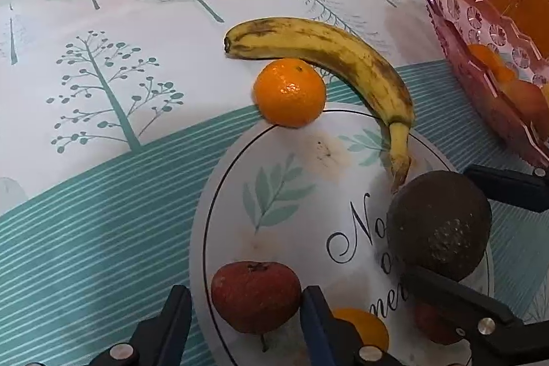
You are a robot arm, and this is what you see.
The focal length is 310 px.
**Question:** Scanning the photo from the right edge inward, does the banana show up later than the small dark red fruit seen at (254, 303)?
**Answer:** No

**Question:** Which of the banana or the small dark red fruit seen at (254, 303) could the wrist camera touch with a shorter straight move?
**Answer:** The small dark red fruit

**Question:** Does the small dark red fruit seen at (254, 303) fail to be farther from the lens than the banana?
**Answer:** Yes

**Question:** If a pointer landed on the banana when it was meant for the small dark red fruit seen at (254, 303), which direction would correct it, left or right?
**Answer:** Left

